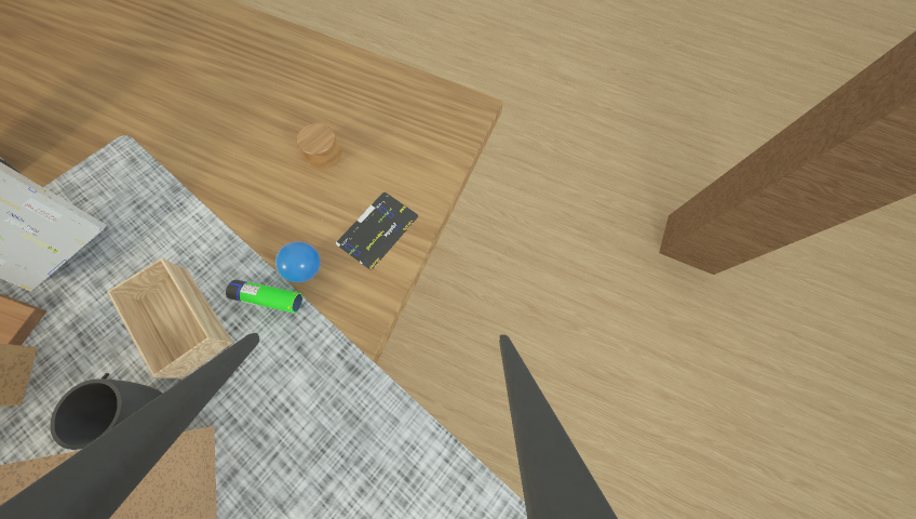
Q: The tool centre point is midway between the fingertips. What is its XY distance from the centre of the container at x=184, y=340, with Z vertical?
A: About 24.5 cm.
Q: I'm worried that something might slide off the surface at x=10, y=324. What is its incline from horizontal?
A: About 0 degrees.
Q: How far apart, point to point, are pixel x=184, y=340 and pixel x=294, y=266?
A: About 13.7 cm.
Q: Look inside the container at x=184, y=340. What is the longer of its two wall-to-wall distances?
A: About 9.7 cm.
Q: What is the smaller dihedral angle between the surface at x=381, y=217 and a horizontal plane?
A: About 0 degrees.
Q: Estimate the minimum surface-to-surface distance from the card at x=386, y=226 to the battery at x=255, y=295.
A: About 6.4 cm.
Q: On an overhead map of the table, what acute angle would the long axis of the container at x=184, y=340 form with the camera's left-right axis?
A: About 50 degrees.
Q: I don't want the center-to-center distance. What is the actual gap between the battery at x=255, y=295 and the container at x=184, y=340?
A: About 2.2 cm.
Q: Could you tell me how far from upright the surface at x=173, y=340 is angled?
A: About 90 degrees.
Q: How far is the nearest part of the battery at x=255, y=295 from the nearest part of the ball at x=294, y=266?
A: About 1.0 cm.
